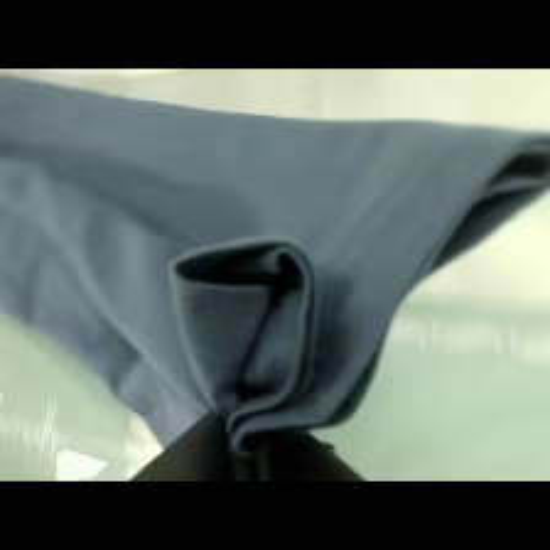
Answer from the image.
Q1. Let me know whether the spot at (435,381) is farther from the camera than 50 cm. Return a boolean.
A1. false

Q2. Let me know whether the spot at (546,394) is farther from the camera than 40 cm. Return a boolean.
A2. false

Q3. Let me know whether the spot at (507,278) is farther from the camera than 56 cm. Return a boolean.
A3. false

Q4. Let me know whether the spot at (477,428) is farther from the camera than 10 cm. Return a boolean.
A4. true

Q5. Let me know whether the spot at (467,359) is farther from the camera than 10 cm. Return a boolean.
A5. true

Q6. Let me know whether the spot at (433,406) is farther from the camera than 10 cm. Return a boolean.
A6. true

